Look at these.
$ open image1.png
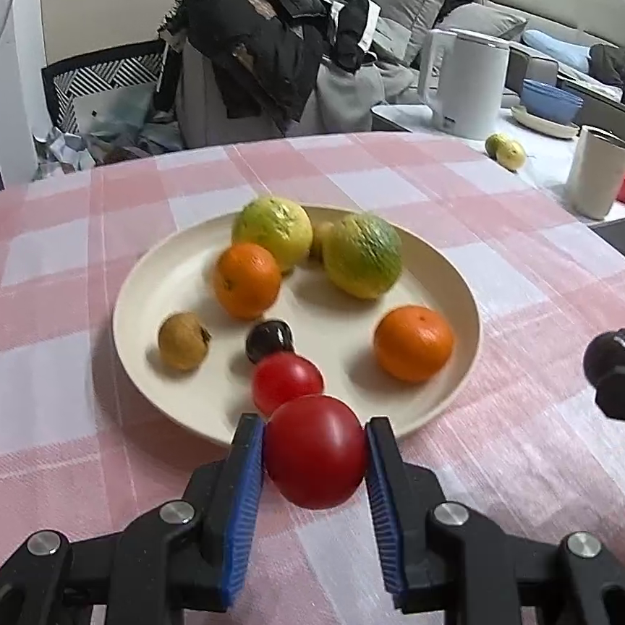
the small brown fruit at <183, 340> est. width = 26 mm.
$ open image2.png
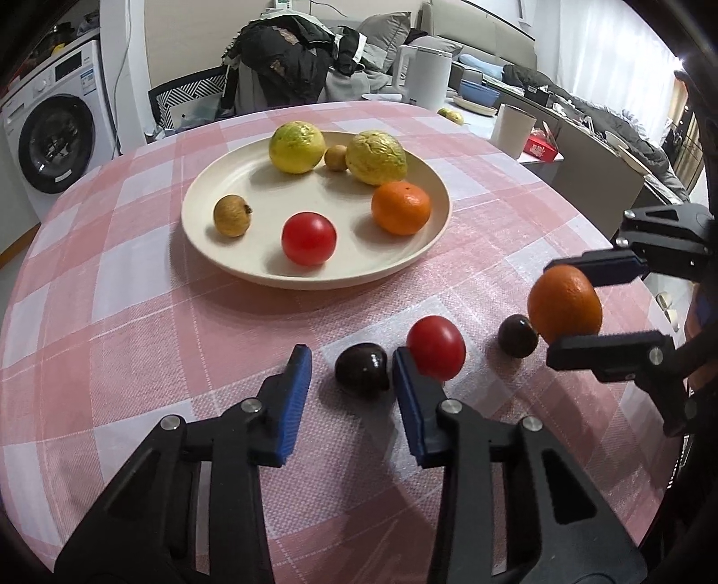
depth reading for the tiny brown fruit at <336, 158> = 228 mm.
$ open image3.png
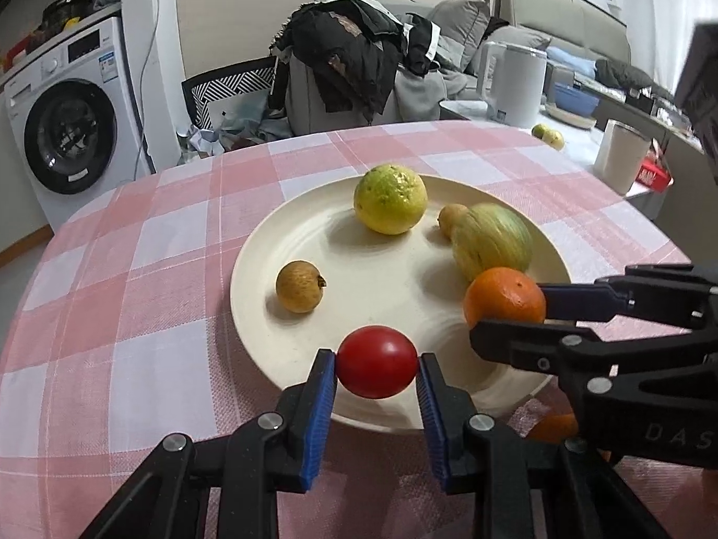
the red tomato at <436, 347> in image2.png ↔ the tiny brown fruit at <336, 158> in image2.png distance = 186 mm.
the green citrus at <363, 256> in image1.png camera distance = 246 mm.
